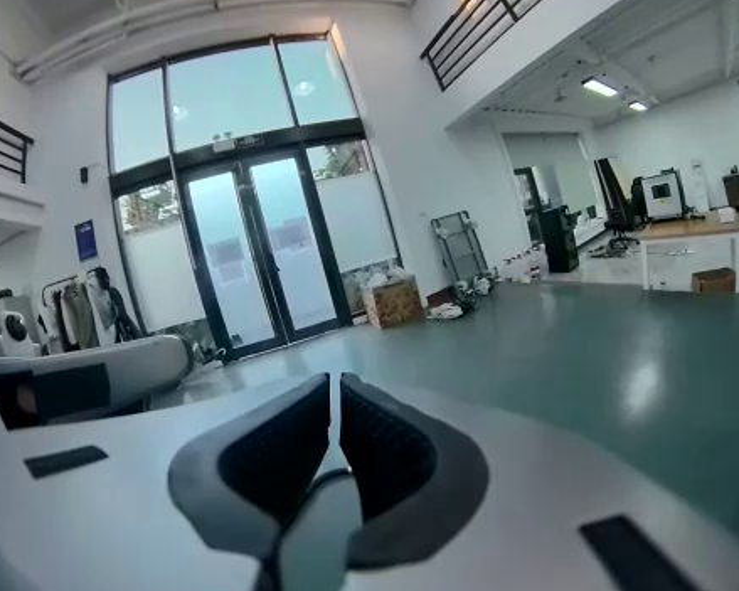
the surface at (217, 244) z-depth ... 105.3 in
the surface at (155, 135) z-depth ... 84.6 in
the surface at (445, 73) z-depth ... 110.2 in
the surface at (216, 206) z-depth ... 102.2 in
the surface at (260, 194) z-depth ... 108.5 in
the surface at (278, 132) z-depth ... 105.0 in
